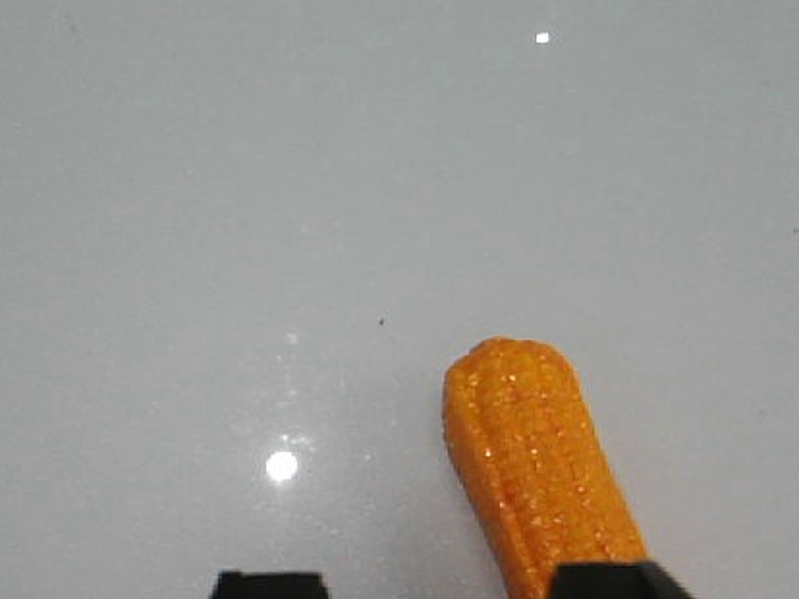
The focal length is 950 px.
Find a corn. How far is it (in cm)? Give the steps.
Position in the image: (520, 429)
Edge pixels: (475, 507), (604, 455)
Apparent size = √((604 − 475)² + (507 − 455)²) = 139 px
Actual size ≈ 4.2 cm
Distance from the camera = focal length × actual size ÷ apparent size = 950 × 4.2 ÷ 139 = 28.7 cm
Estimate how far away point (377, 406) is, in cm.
34.9
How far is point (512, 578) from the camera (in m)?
0.278
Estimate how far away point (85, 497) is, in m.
0.343
